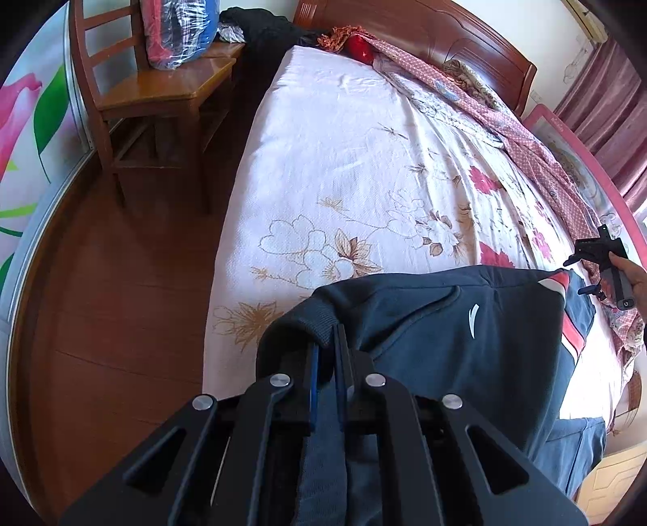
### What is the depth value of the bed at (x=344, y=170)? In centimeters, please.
I'd estimate 29.0 cm.

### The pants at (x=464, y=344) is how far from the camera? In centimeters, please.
The pants at (x=464, y=344) sits about 17.8 cm away.

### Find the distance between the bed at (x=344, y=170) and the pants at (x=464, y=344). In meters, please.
approx 0.236 m

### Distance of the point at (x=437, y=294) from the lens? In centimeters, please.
Somewhere near 18.2 cm.

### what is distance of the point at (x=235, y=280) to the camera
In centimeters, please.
Roughly 18.3 cm.

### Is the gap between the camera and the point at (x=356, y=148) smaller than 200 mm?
No

